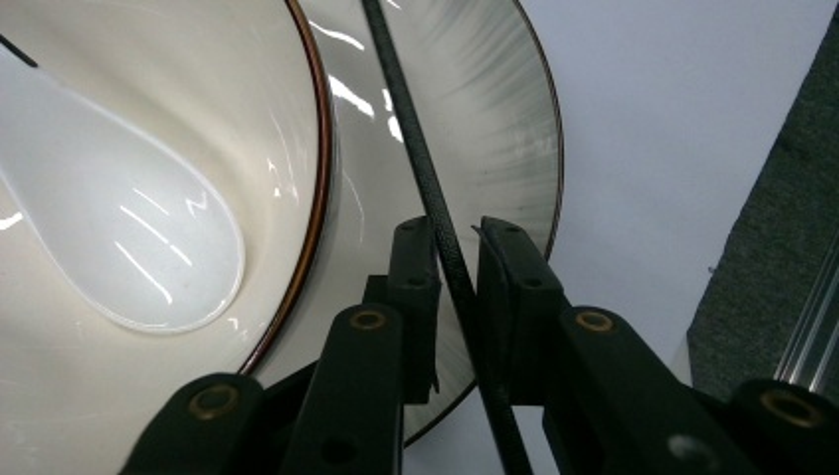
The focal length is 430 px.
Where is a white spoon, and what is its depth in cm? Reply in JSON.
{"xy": [127, 212], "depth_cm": 10.5}
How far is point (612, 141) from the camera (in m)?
0.149
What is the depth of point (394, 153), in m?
0.134
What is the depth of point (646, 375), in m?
0.060
